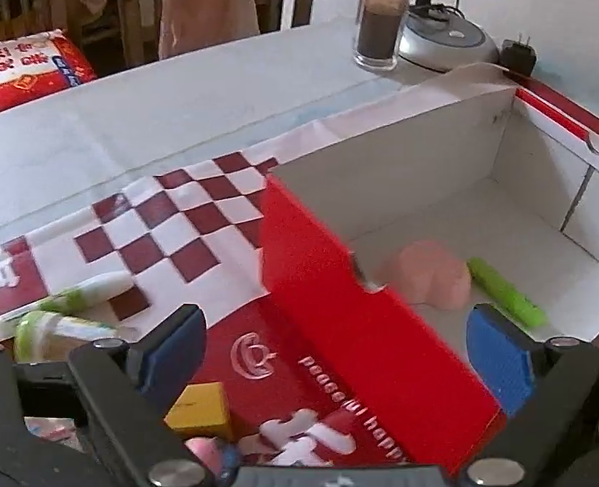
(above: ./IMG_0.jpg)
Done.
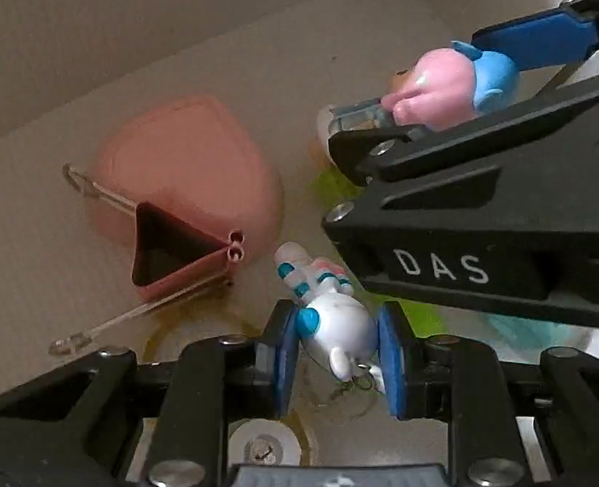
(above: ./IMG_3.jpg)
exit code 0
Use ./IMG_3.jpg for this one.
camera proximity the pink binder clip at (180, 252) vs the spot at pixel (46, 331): The pink binder clip at (180, 252)
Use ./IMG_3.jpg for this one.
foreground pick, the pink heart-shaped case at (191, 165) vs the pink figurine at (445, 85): The pink figurine
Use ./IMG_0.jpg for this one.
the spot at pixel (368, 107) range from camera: 0.622 m
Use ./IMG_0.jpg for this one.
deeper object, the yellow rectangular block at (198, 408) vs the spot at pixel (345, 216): The spot at pixel (345, 216)
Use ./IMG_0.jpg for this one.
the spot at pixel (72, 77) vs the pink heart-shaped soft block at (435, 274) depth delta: 0.596 m
